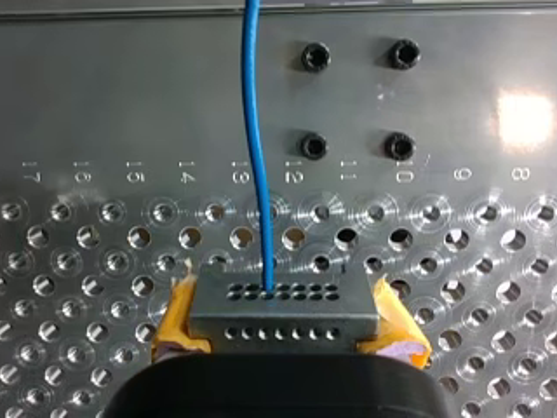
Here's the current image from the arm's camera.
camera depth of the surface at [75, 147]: 0.197 m
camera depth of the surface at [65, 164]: 0.199 m
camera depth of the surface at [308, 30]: 0.183 m
